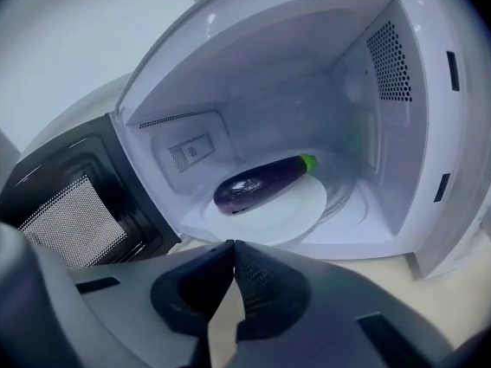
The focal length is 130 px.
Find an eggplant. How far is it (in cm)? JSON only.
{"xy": [258, 186], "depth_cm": 16.6}
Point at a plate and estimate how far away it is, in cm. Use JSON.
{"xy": [297, 214], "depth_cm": 14.6}
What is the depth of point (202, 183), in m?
0.28
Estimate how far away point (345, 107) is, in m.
0.21
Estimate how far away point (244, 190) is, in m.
0.17
